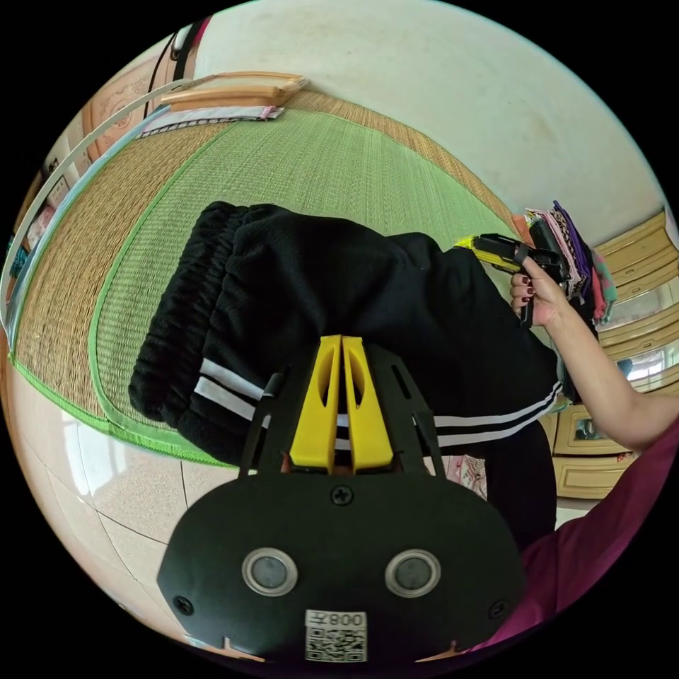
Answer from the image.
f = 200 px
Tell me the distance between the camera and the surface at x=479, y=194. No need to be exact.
0.82 m
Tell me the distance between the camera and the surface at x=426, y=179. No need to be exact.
0.58 m
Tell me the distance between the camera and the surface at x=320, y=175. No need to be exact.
0.40 m
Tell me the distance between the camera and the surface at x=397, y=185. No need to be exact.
0.49 m
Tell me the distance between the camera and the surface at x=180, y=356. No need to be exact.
0.18 m
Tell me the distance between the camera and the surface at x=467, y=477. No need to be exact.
1.50 m
